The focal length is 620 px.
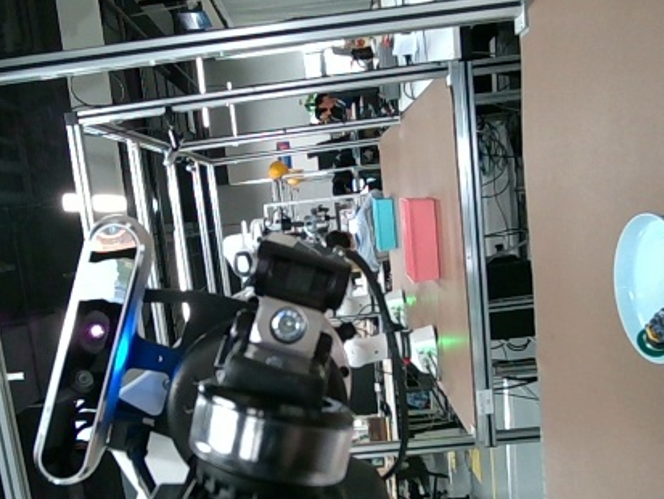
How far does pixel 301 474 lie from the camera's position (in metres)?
0.117

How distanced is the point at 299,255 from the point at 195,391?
13.3 cm

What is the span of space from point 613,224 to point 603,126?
0.141 meters

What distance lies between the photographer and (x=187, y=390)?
0.255 meters

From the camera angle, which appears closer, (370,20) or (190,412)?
(190,412)

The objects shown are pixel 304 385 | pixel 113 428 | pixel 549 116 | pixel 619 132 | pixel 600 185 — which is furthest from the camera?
pixel 549 116

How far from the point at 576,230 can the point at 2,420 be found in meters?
1.229

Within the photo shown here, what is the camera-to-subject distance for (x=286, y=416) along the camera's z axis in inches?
4.64

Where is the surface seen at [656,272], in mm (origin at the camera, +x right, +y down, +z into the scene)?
(400, 30, 790)

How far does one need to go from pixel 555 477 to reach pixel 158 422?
3.706 feet

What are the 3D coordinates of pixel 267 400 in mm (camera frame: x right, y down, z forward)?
(-13, 30, 123)

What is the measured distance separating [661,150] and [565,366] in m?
0.490

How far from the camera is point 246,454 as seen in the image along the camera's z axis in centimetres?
11.5

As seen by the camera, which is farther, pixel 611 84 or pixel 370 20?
pixel 370 20

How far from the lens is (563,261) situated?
3.652ft

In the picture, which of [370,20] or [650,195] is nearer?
[650,195]

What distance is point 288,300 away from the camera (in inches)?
5.72

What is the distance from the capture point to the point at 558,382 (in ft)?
3.875

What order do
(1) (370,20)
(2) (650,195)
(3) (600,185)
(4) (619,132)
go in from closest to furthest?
(2) (650,195) < (4) (619,132) < (3) (600,185) < (1) (370,20)

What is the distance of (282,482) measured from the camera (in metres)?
0.116

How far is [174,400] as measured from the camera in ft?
0.844

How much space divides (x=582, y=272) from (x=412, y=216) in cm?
160.5

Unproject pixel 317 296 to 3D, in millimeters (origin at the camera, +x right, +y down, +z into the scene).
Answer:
(-4, 11, 146)
